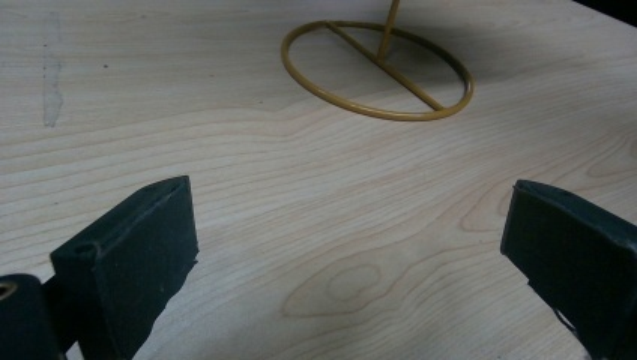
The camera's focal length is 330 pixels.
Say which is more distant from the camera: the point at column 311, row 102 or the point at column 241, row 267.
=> the point at column 311, row 102
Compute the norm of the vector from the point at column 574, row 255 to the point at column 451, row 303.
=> about 7.4 centimetres
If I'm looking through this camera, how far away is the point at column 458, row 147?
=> about 21.2 centimetres
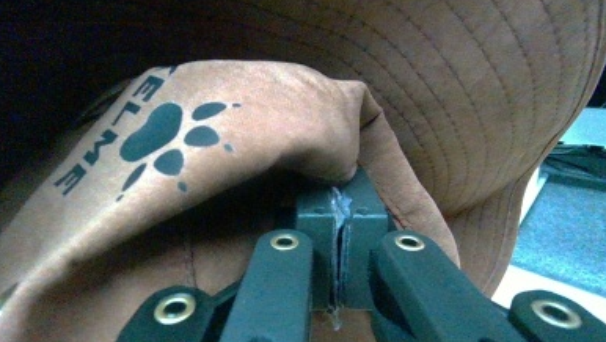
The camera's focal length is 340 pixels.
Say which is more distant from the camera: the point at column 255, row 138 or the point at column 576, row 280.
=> the point at column 576, row 280
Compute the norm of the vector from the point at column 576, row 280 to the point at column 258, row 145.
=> about 144.5 centimetres
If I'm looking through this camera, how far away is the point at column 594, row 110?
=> about 131.1 centimetres
